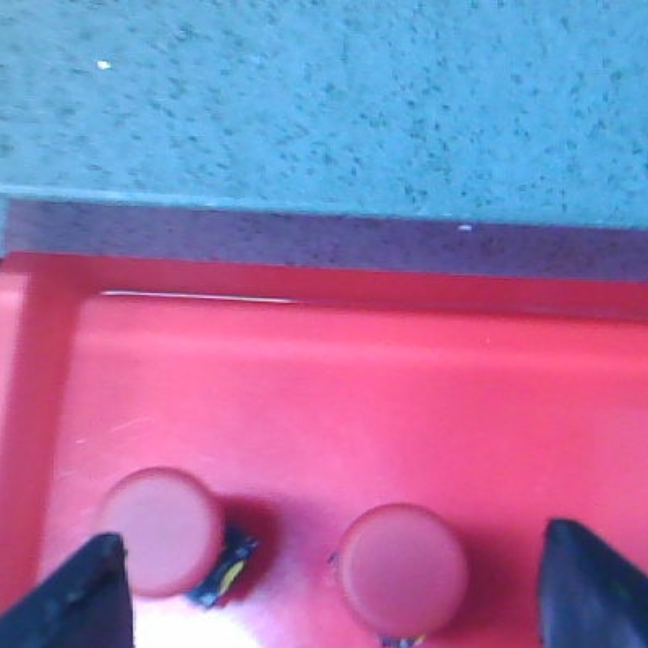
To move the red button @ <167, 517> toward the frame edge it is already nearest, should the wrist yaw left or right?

right

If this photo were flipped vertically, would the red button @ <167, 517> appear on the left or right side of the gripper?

left

